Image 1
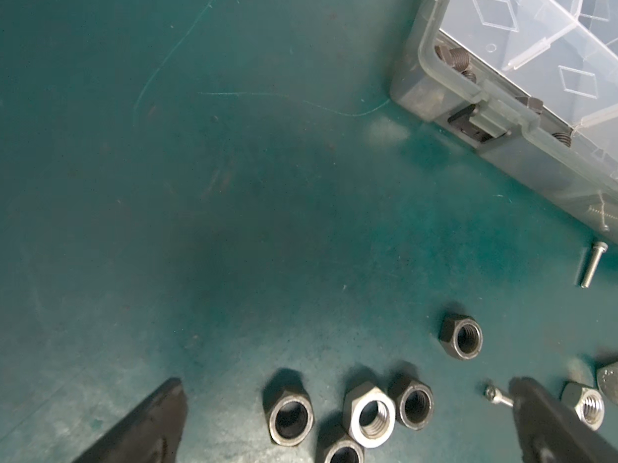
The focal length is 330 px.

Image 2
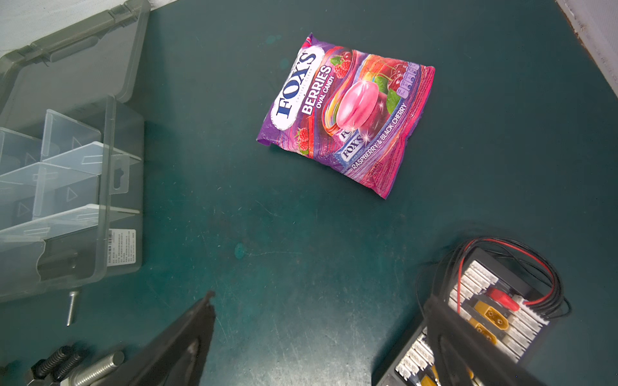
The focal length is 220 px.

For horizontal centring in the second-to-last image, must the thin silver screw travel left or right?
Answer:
left
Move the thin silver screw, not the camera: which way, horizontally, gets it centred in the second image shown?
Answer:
right
